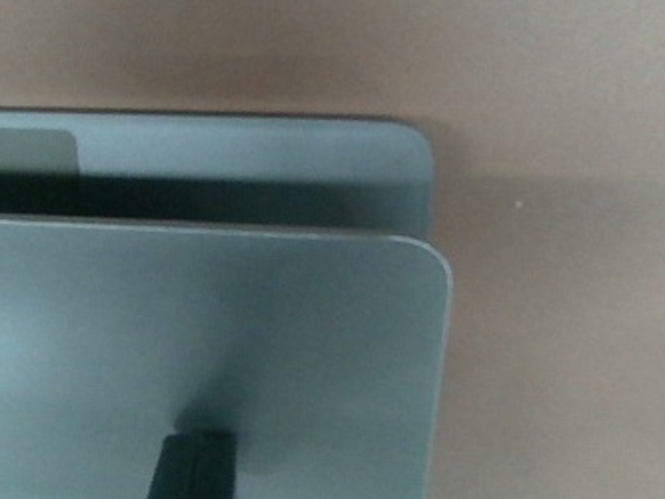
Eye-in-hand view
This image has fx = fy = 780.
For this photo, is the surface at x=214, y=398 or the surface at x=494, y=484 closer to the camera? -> The surface at x=214, y=398 sits closer.
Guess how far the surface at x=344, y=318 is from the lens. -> Maybe 14.9 centimetres.
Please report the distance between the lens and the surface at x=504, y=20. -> 17.3 centimetres from the camera.
